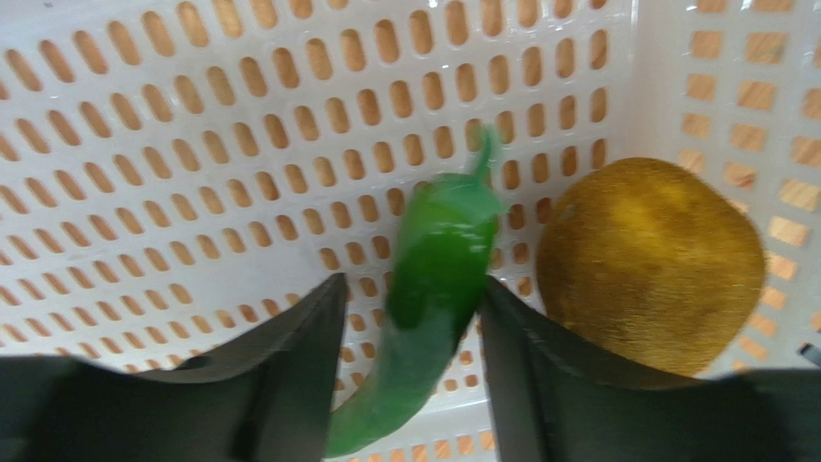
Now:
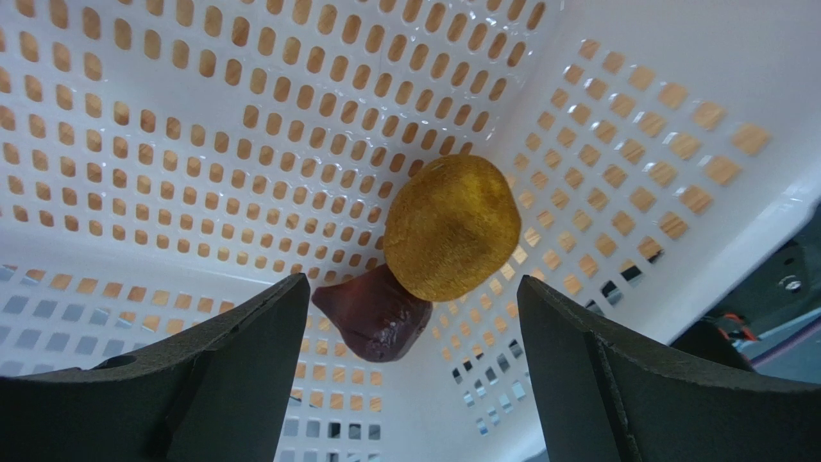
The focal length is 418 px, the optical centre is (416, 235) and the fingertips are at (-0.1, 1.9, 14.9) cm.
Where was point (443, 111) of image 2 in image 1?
[538, 124]
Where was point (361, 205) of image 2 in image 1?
[503, 283]
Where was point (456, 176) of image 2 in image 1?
[601, 215]
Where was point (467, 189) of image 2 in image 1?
[630, 228]
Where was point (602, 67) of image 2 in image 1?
out of view
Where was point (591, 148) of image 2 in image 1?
out of view
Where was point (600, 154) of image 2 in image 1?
out of view
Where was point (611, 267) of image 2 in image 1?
out of view
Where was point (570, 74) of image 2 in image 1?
out of view
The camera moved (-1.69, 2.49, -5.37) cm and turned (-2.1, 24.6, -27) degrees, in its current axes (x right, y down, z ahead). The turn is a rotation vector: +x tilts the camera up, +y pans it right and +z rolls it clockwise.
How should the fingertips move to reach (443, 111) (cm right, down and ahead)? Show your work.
Match in image 1: (538, 124)
Lens distortion: small
With the camera's turn undone = (538, 124) rotated by (2.1, -24.6, 27) degrees = (400, 138)
Shift in x = 400 − 443 = -43 px
Pixels from centre = 400 − 416 = -16 px
Depth = (focal length × move right − pixels from centre × move ahead) ÷ shift = (418 × (-1.69) − (-16) × (-5.37)) ÷ (-43) = (-706.42 − 85.92) ÷ (-43) = -792.34 ÷ (-43) = 18.4 cm
Right of the camera = (x − centre x) × depth ÷ focal length = (443 − 416) × 18.4 ÷ 418 = 1.2 cm
Down from the camera = (y − centre y) × depth ÷ focal length = (111 − 235) × 18.4 ÷ 418 = -5.5 cm
Offset = (right, down, depth) − fingertips = (1.2, -5.5, 18.4) − (-0.1, 1.9, 14.9) = (1.3, -7.4, 3.5) cm
If I closed now, would that point be between the fingertips? no
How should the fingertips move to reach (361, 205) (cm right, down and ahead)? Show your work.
Match in image 1: (503, 283)
Lens distortion: small
With the camera's turn undone = (503, 283) rotated by (2.1, -24.6, 27) degrees = (299, 261)
Shift in x = 299 − 361 = -62 px
Pixels from centre = 299 − 416 = -117 px
Depth = (focal length × move right − pixels from centre × move ahead) ÷ shift = (418 × (-1.69) − (-117) × (-5.37)) ÷ (-62) = (-706.42 − 628.29) ÷ (-62) = -1334.71 ÷ (-62) = 21.5 cm
Right of the camera = (x − centre x) × depth ÷ focal length = (361 − 416) × 21.5 ÷ 418 = -2.8 cm
Down from the camera = (y − centre y) × depth ÷ focal length = (205 − 235) × 21.5 ÷ 418 = -1.5 cm
Offset = (right, down, depth) − fingertips = (-2.8, -1.5, 21.5) − (-0.1, 1.9, 14.9) = (-2.7, -3.4, 6.6) cm
If I closed now, would that point be between the fingertips? no
